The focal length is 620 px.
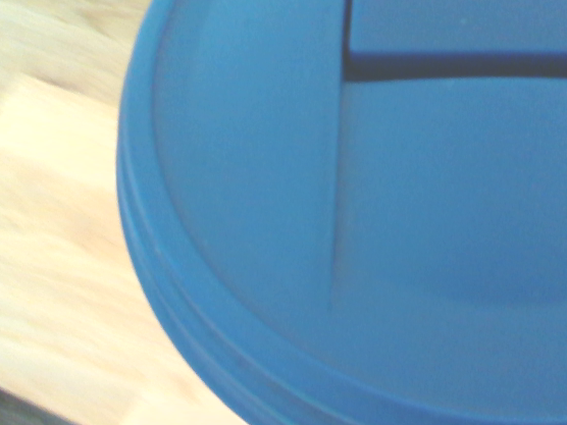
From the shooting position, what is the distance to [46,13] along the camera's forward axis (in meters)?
0.480

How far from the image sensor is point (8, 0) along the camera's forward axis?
490 mm

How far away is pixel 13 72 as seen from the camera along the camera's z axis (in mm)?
461

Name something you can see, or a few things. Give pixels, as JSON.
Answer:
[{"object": "desk", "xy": [42, 233]}]

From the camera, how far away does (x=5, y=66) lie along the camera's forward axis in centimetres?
46.5

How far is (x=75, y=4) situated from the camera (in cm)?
48.0

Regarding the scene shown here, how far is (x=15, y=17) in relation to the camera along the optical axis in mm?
482

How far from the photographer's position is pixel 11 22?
48.1cm

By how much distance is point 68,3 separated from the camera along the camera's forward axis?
0.481 metres
